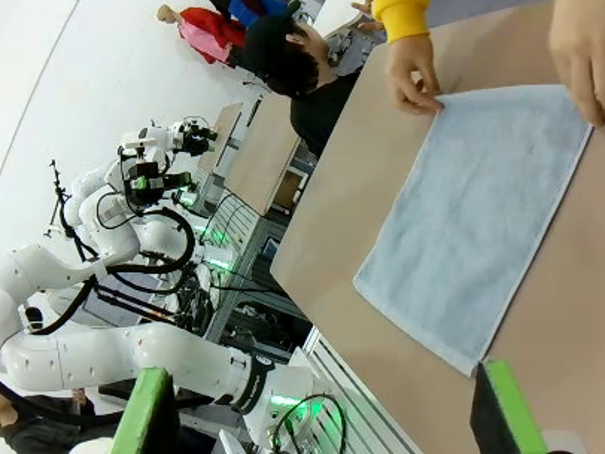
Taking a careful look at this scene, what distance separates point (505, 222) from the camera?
0.588 metres

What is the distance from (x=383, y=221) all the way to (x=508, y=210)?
0.941 ft

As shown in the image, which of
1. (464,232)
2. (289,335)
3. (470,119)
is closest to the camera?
(464,232)

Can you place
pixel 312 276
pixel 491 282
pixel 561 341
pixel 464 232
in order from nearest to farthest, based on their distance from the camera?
pixel 561 341, pixel 491 282, pixel 464 232, pixel 312 276

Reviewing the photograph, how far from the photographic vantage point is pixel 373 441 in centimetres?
85.5

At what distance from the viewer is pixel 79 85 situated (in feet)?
14.674

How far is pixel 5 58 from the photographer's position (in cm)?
410.5

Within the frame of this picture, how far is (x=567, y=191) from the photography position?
1.701 ft

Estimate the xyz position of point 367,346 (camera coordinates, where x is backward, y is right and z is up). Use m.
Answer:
(-0.750, 0.091, -0.168)

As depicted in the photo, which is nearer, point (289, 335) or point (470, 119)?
point (470, 119)

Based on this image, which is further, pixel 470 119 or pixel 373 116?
pixel 373 116

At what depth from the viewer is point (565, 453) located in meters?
0.091

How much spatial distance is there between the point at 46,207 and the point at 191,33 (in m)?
2.106

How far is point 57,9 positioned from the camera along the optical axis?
4195 mm

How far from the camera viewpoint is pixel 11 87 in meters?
4.190

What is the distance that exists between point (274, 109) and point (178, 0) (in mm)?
2652

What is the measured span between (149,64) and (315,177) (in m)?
4.006

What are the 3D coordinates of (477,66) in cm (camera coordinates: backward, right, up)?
(-78.3, 27.0, 24.9)

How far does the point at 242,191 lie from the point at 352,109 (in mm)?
1449

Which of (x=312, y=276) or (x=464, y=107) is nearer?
(x=464, y=107)

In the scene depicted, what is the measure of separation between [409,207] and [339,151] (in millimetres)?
402

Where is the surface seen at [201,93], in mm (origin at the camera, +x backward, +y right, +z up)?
(-5018, -961, 1280)

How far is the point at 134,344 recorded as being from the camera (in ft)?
3.190
